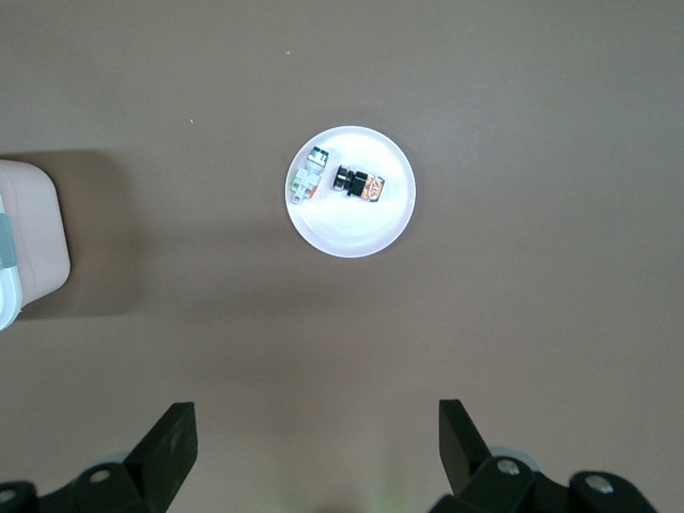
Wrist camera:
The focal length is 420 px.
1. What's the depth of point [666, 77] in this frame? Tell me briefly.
Along the camera's viewing axis, point [666, 77] is 55.0 cm out.
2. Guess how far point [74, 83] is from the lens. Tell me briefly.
The depth of point [74, 83] is 58.8 cm.
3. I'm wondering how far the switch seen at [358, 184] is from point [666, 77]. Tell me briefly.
From point [666, 77] to the switch seen at [358, 184] it is 43.6 cm.
